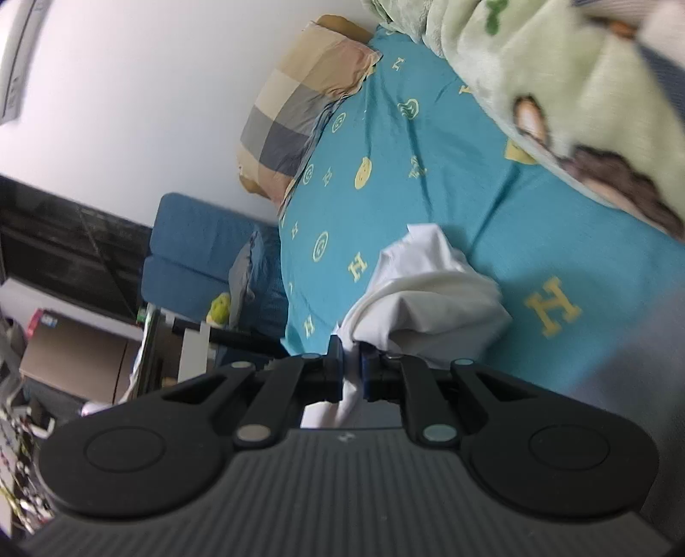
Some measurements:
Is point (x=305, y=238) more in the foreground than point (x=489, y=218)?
nope
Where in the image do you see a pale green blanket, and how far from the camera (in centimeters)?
(x=557, y=86), 15.6 centimeters
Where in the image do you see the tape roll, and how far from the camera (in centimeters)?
The camera can't see the tape roll from here.
